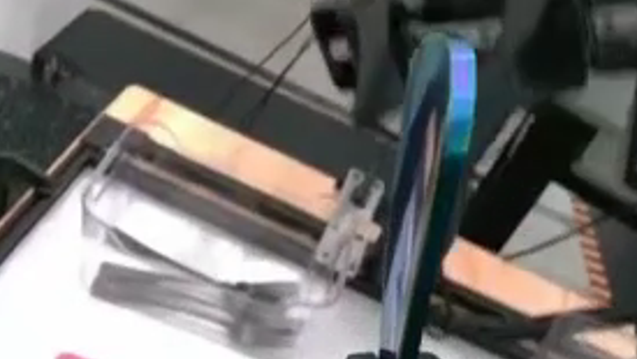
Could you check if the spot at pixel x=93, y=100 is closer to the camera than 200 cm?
Yep.
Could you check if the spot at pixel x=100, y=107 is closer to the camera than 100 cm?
Nope.
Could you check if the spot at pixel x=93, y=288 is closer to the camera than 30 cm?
Nope.
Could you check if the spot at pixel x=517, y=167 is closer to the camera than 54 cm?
Nope.
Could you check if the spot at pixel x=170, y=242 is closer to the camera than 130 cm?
Yep.
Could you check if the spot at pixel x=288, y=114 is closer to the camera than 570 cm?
Yep.
